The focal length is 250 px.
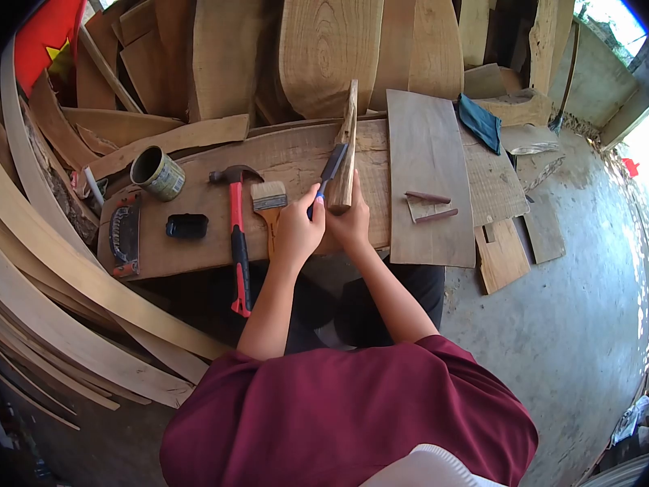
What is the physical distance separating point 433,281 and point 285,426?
488 mm

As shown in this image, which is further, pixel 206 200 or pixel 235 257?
pixel 206 200

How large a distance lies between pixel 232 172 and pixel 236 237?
0.15 metres

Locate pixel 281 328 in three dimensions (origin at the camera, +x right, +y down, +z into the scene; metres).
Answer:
(-0.070, 0.137, 0.382)

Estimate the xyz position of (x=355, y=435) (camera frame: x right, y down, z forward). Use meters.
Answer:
(0.026, 0.166, 0.168)

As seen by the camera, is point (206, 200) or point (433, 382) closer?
point (433, 382)

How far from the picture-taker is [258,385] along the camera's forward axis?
0.787ft

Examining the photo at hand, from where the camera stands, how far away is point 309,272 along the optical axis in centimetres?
76.2

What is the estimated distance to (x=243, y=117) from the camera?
573 millimetres

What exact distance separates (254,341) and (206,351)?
385 millimetres

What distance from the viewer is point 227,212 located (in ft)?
1.71

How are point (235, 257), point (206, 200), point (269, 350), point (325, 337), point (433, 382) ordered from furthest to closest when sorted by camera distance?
point (325, 337) > point (206, 200) > point (235, 257) > point (269, 350) > point (433, 382)

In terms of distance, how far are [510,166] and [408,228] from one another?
0.41 meters

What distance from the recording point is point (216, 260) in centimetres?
50.2

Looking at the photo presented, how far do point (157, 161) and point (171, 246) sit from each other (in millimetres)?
205

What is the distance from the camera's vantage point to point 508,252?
0.78 meters

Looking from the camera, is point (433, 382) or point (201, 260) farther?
point (201, 260)

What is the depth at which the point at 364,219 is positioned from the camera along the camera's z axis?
1.506ft

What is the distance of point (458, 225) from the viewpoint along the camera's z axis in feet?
1.63

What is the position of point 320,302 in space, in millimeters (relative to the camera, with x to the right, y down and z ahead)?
(-12, 167, 693)

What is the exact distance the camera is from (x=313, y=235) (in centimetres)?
37.8

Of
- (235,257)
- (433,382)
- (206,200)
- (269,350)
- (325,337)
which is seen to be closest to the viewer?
(433,382)

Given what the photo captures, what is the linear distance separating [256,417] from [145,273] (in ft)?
1.65
